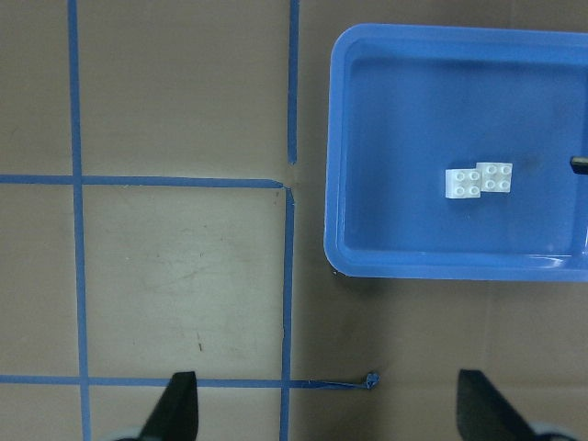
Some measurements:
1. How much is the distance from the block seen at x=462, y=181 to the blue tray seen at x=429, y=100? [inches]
That's roughly 3.8 inches.
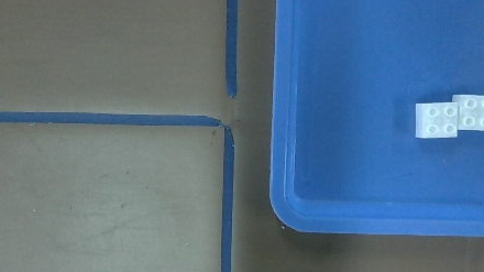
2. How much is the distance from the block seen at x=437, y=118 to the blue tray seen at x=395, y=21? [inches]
That's roughly 3.8 inches.
